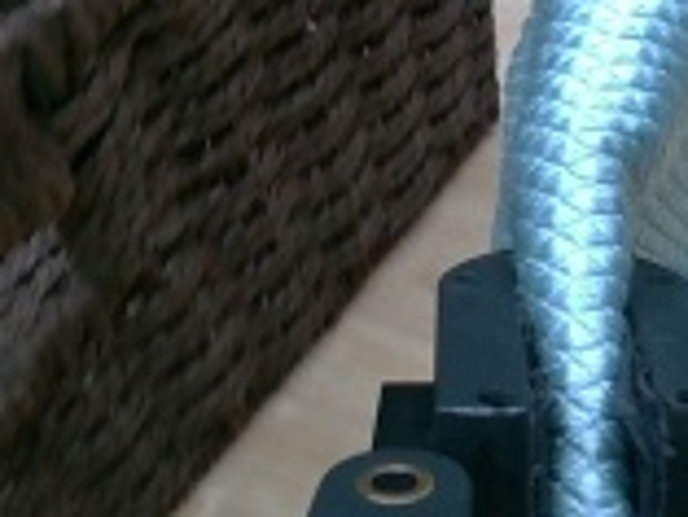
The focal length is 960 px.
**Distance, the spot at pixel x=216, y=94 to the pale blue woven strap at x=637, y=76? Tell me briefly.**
approx 4 in

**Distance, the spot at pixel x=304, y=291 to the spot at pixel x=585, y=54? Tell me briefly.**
approx 6 in

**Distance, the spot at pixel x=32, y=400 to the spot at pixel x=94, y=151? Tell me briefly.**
approx 2 in

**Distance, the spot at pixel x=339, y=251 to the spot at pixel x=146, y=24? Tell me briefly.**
approx 4 in

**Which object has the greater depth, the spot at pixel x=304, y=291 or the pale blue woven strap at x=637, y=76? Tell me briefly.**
The more distant is the spot at pixel x=304, y=291.

